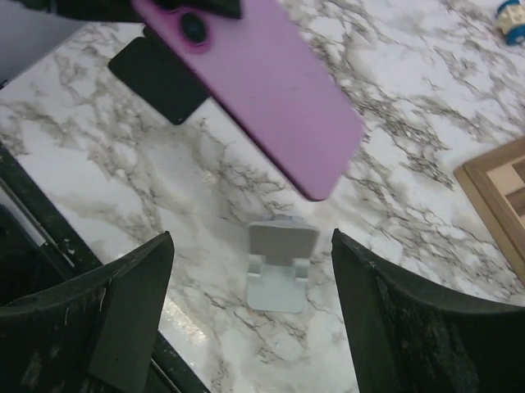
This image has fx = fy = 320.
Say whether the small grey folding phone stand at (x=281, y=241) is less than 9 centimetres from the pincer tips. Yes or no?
no
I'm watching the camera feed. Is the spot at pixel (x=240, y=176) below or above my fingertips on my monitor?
above
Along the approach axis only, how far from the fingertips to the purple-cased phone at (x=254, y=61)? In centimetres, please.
8.0 centimetres
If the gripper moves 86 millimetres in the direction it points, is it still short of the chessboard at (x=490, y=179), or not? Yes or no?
yes
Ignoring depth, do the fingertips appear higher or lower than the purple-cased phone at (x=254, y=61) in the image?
lower
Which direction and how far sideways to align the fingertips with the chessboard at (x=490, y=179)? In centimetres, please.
28.0 centimetres to the right
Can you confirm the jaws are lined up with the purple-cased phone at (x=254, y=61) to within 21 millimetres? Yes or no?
no
